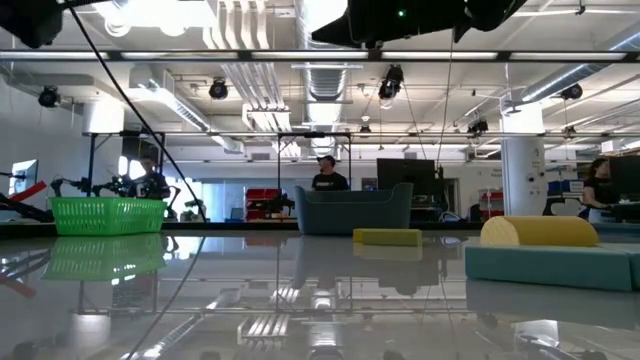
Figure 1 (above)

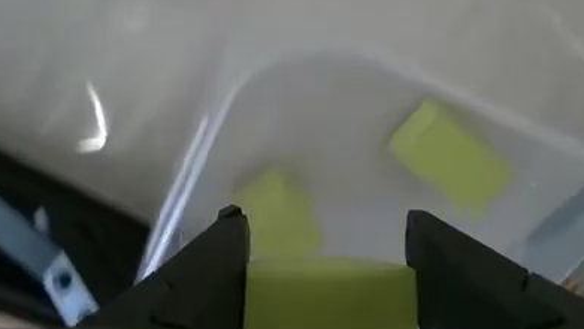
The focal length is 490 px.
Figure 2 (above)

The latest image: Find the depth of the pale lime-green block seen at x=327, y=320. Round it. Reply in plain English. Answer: The pale lime-green block seen at x=327, y=320 is at a depth of 10 centimetres.
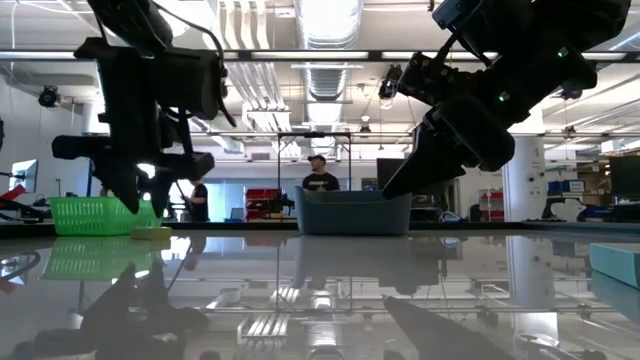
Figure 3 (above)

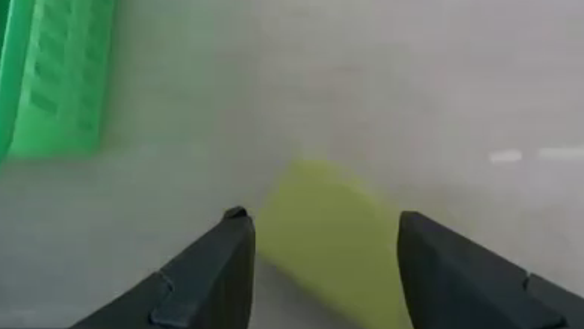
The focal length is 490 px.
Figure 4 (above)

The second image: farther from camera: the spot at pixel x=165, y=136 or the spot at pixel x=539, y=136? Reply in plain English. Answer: Of the spot at pixel x=165, y=136 and the spot at pixel x=539, y=136, the more distant from the viewpoint is the spot at pixel x=539, y=136.
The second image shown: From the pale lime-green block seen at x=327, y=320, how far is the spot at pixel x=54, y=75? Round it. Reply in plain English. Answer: Straight-line distance, the pale lime-green block seen at x=327, y=320 to the spot at pixel x=54, y=75: 17 centimetres.
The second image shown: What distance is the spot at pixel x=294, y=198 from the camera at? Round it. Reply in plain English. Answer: The camera is separated from the spot at pixel x=294, y=198 by 26 centimetres.
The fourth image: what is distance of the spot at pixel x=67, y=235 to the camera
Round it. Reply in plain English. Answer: From where the picture was taken, the spot at pixel x=67, y=235 is about 16 centimetres away.
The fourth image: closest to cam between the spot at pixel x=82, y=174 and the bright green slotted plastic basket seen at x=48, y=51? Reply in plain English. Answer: In the comparison between the spot at pixel x=82, y=174 and the bright green slotted plastic basket seen at x=48, y=51, the closer to the camera is the bright green slotted plastic basket seen at x=48, y=51.
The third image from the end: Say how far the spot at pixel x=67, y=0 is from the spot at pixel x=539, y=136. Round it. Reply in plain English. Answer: A straight line from the spot at pixel x=67, y=0 to the spot at pixel x=539, y=136 would be 25 centimetres long.
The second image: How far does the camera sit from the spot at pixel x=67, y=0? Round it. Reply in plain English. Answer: The camera's distance to the spot at pixel x=67, y=0 comes out to 19 centimetres.
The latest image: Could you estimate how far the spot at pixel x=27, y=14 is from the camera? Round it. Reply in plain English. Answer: The range from the camera to the spot at pixel x=27, y=14 is 11 centimetres.
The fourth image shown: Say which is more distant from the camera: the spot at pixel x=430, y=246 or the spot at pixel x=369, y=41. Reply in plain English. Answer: Of the spot at pixel x=430, y=246 and the spot at pixel x=369, y=41, the one sitting further away is the spot at pixel x=369, y=41.
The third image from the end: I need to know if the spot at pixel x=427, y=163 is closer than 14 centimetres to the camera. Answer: No
